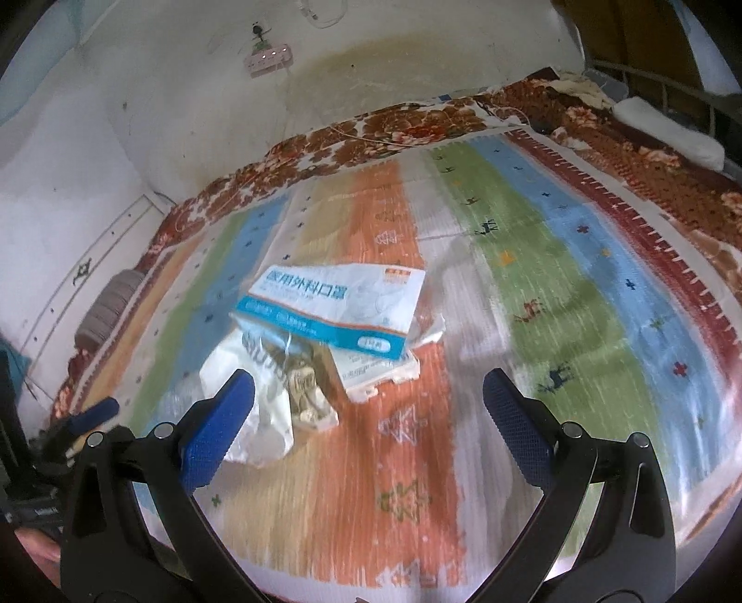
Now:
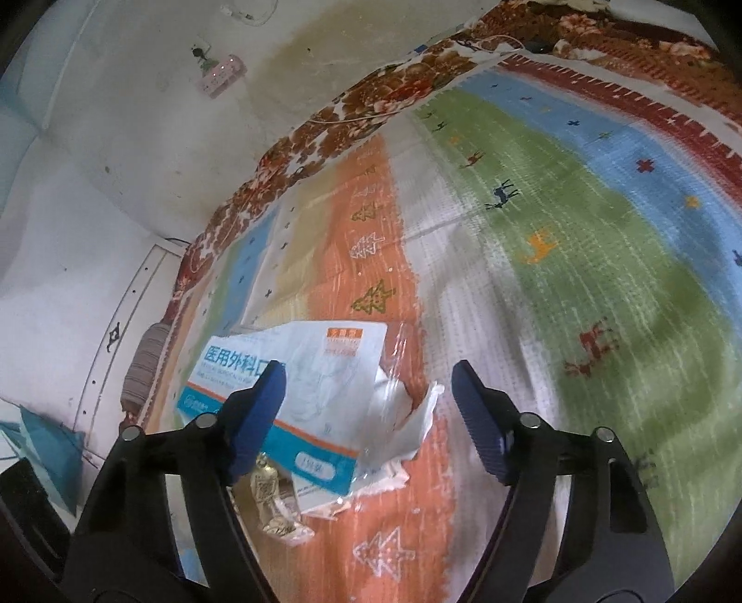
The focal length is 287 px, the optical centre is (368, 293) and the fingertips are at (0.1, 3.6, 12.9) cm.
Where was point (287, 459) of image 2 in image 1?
[349, 343]
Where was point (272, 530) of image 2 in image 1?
[307, 416]
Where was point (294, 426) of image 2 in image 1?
[354, 323]
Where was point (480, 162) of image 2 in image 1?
[475, 203]
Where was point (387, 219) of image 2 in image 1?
[404, 224]
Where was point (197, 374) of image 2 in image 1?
[259, 288]
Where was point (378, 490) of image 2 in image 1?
[400, 379]
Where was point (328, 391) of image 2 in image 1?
[385, 301]
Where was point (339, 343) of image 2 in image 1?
[393, 277]
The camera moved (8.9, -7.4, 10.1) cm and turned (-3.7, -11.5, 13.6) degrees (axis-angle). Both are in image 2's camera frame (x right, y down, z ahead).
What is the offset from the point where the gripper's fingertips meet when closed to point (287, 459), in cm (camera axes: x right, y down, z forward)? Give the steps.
Match in image 1: (349, 343)
Lens distortion: too large to triangulate
Depth ≈ 14.5 cm
Right of the camera ≈ -4.8 cm
Down from the camera ≈ 9.9 cm
Offset = (right, down, depth) - fingertips = (-4.8, 9.9, 14.5) - (0.1, 3.6, 12.9) = (-4.9, 6.3, 1.6) cm
Between the fingers? no
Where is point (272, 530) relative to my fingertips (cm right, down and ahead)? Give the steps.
Match in image 1: (307, 416)
Lens distortion: too large to triangulate
Depth ≈ 14.7 cm
Right of the camera ≈ -7.1 cm
Down from the camera ≈ 17.5 cm
Offset = (right, down, depth) - fingertips = (-7.1, 17.5, 14.7) - (0.1, 3.6, 12.9) = (-7.2, 13.9, 1.8) cm
Between the fingers? no
